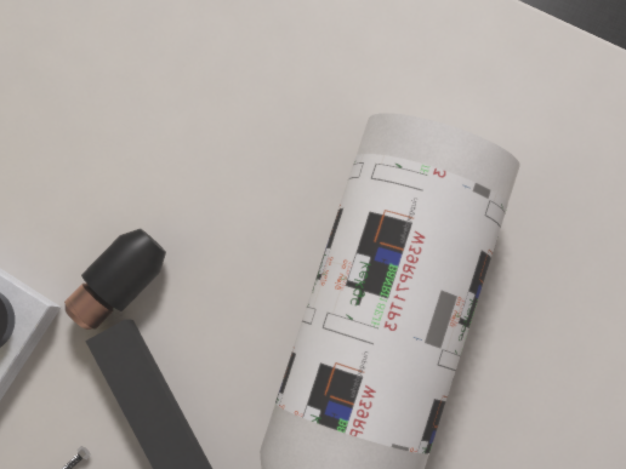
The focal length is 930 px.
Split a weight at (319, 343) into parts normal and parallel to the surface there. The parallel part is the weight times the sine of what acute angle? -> About 43°
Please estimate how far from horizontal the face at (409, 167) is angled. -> About 18°
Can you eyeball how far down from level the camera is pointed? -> About 82°
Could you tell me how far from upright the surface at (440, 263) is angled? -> About 67°
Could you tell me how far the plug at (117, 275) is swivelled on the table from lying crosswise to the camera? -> About 46°
